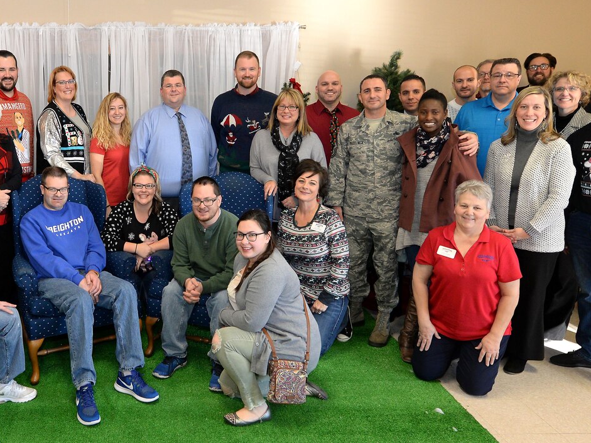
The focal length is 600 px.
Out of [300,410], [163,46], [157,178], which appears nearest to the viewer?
[300,410]

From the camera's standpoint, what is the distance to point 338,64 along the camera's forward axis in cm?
560

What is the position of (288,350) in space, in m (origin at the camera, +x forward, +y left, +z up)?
(2.82, 0.05, -0.60)

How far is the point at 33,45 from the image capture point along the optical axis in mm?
4969

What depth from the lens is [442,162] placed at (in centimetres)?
367

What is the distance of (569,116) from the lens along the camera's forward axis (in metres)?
3.98

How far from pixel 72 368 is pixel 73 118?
6.01 feet

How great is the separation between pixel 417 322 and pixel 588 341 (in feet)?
3.42

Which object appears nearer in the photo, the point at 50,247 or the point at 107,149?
the point at 50,247

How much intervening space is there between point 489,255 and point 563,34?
11.5ft

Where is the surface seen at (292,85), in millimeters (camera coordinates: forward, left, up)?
(4545, 46, 1022)

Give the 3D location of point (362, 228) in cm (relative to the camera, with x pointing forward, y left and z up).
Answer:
(392, -39, -4)

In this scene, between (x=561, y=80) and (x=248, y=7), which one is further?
(x=248, y=7)

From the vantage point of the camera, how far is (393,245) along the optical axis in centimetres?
389

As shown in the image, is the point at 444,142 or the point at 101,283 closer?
the point at 101,283

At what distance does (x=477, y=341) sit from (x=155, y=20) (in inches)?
147

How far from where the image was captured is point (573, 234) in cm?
383

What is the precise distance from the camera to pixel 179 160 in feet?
13.2

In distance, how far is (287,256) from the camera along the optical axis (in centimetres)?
337

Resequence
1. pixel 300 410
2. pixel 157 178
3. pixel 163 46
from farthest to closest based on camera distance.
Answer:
pixel 163 46
pixel 157 178
pixel 300 410

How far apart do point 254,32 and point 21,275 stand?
3216mm

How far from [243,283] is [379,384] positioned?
42.3 inches

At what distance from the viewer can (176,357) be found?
329 centimetres
